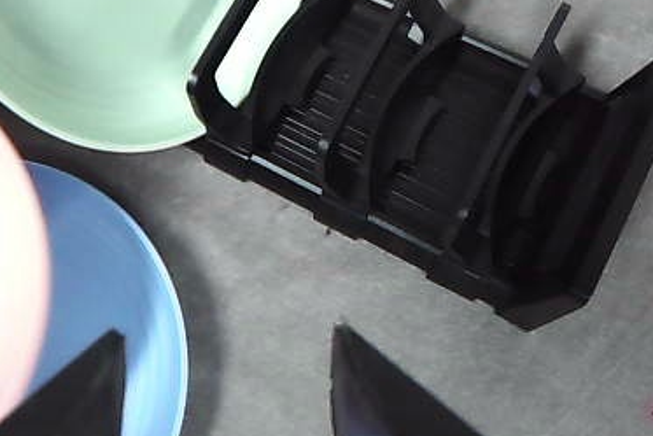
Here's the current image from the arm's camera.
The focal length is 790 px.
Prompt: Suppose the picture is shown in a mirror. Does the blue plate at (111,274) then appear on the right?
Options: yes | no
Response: yes

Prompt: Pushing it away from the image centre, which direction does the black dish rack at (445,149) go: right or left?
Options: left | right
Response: right

